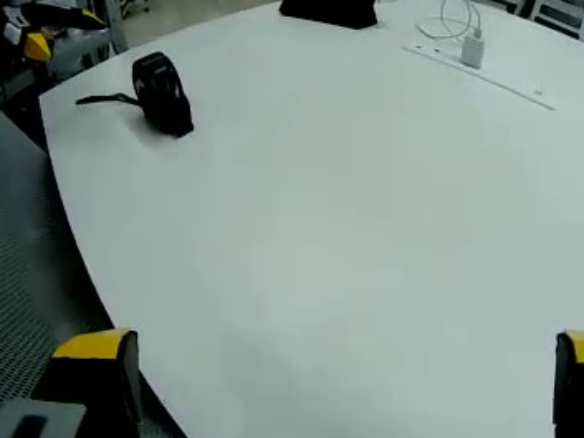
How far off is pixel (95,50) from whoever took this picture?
976 mm
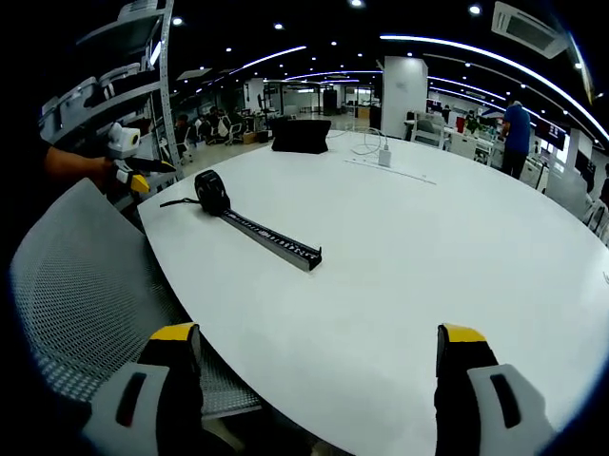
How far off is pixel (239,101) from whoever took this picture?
5009 mm
